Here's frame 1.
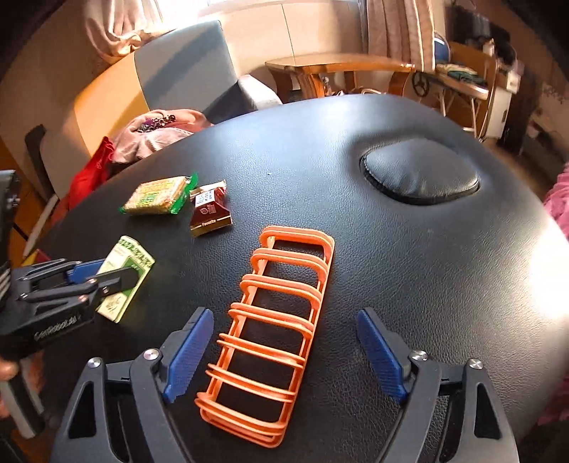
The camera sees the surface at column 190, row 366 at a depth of 3 inches.
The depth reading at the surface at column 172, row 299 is 6 inches.
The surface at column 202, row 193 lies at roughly 8 inches from the camera.
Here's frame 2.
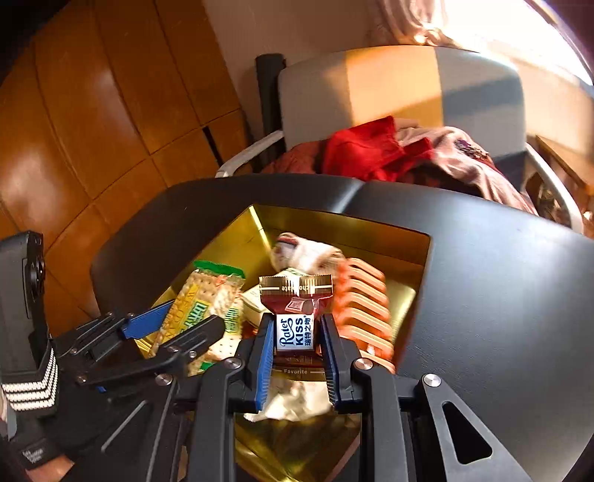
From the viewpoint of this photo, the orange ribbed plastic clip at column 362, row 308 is 7 inches away.
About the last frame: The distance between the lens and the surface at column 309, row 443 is 6 inches.
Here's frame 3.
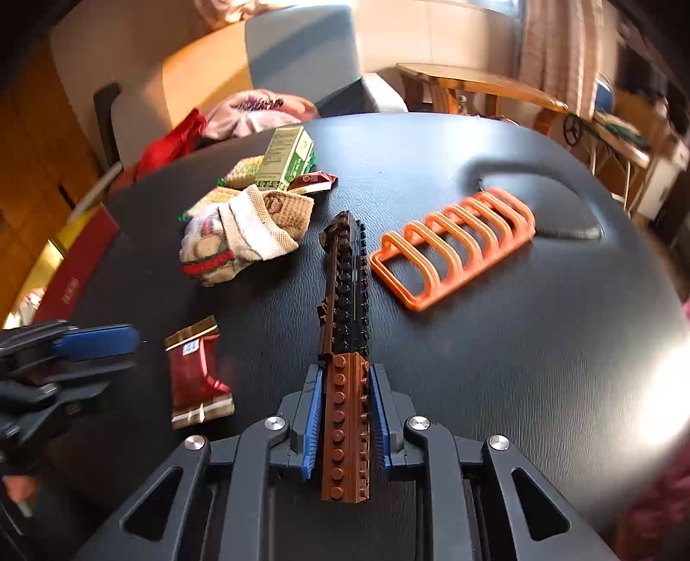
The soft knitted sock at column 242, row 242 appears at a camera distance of 6 inches.
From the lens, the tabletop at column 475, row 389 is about 5 inches away.
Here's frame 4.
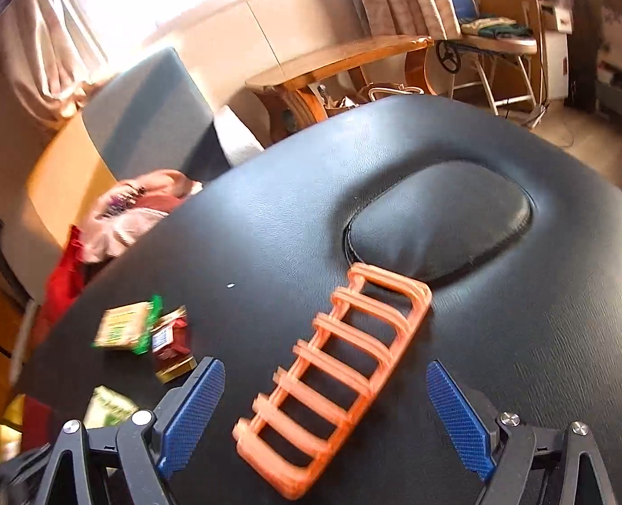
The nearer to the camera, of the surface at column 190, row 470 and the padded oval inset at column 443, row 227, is the surface at column 190, row 470.
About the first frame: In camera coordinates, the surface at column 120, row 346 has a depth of 5 inches.
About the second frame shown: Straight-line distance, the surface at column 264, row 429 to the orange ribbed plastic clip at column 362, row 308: 6 inches.
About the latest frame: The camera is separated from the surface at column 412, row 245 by 7 inches.
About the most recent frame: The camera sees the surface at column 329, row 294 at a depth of 7 inches.
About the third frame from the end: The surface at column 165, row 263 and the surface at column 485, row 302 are 22 inches apart.
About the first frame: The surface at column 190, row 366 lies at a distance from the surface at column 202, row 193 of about 6 inches.
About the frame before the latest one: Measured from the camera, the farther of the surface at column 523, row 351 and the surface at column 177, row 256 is the surface at column 177, row 256.
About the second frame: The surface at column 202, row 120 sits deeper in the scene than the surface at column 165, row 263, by 27 inches.
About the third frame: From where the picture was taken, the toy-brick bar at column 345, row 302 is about 5 inches away.
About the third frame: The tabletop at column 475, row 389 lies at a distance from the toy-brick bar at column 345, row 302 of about 3 inches.
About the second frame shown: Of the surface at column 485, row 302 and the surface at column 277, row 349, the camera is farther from the surface at column 485, row 302.
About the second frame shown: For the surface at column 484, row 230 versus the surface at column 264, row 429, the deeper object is the surface at column 484, row 230.
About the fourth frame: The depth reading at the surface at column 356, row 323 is 7 inches.
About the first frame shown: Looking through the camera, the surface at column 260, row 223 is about 7 inches away.
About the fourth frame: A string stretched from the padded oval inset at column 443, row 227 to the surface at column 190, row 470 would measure 10 inches.
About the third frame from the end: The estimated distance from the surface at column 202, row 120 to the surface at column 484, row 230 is 57 inches.
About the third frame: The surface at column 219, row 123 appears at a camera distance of 20 inches.
